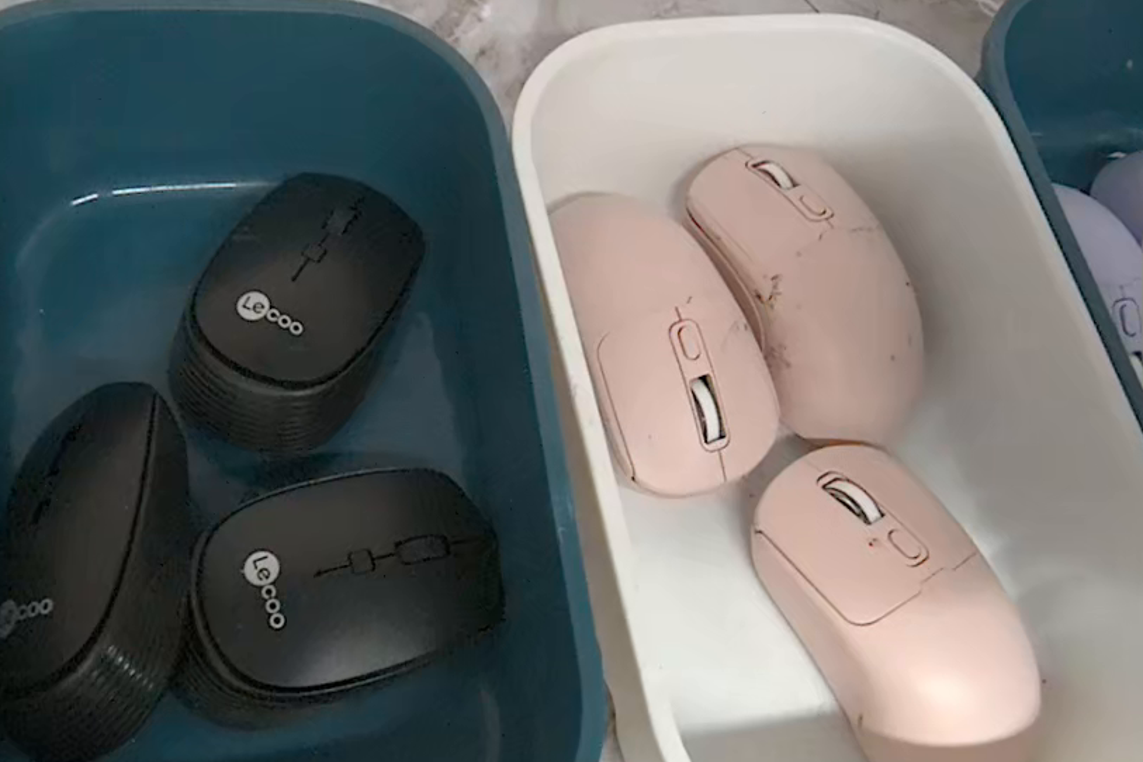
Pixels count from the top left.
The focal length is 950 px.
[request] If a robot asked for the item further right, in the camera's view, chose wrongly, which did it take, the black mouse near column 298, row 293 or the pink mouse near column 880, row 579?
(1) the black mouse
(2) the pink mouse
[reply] 1
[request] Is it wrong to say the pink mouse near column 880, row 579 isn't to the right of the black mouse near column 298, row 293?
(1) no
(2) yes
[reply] 2
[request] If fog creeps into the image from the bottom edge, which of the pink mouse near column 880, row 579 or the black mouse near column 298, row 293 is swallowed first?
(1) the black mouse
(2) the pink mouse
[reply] 2
